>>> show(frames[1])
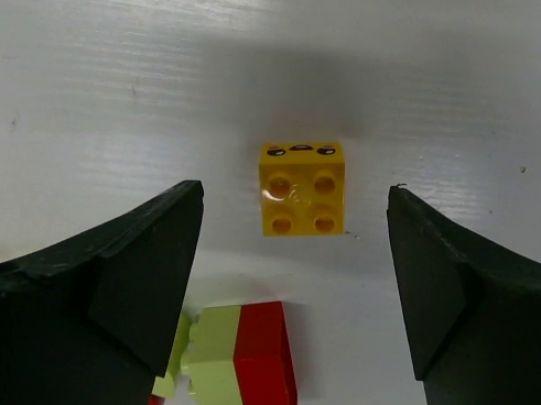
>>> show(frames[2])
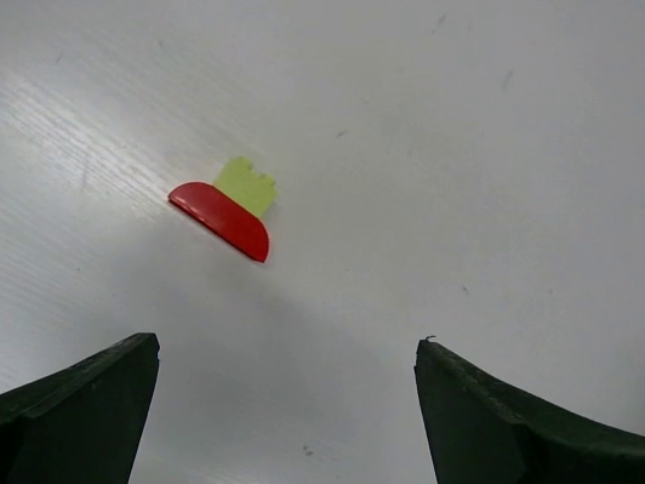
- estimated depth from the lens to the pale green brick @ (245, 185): 10 inches
